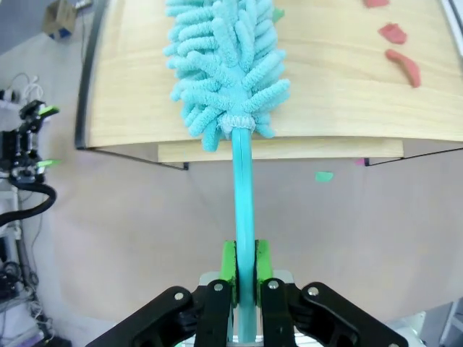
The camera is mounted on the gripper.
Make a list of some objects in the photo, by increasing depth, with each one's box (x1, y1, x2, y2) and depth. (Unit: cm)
- red paper scrap: [386, 49, 421, 87]; 19.1 cm
- red paper scrap: [378, 23, 407, 44]; 19.4 cm
- green paper scrap: [37, 160, 61, 168]; 36.4 cm
- green paper scrap: [315, 171, 334, 183]; 53.3 cm
- cardboard box: [42, 0, 77, 39]; 137.3 cm

